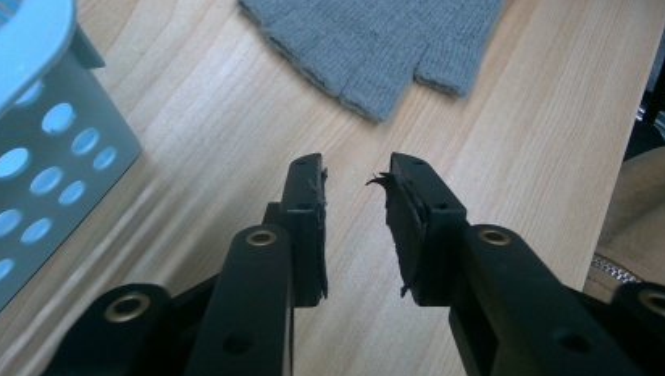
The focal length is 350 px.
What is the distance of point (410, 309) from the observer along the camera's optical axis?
0.148 m

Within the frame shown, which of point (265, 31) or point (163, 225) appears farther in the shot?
point (265, 31)

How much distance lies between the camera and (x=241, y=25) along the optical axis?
16.9 centimetres

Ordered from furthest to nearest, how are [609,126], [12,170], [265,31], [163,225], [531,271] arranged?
[609,126] > [265,31] > [163,225] > [12,170] > [531,271]

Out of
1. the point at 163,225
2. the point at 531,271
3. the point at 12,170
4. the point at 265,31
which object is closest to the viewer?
the point at 531,271

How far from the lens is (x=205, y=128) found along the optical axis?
6.00 inches

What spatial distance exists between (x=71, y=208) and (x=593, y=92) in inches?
10.24

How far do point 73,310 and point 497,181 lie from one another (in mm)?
188

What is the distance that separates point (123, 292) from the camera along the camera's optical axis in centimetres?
6.2

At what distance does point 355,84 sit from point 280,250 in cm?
11.1

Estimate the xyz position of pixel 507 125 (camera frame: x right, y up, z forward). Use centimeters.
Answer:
(9.1, 3.3, 18.3)

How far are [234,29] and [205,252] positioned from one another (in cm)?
10.6

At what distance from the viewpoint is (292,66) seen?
16.8cm

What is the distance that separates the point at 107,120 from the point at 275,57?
0.084 m

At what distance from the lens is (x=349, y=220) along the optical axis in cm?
15.3

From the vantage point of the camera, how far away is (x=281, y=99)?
0.163 meters

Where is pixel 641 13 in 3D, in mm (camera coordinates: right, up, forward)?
(199, 112, 226)

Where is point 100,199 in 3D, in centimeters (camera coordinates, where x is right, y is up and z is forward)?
(-9.0, -0.4, 13.5)

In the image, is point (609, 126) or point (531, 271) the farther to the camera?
point (609, 126)

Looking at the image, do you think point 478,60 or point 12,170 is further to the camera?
point 478,60

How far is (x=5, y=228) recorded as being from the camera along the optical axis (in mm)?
97

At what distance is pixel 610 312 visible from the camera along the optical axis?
0.063m

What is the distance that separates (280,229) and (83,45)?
0.065m
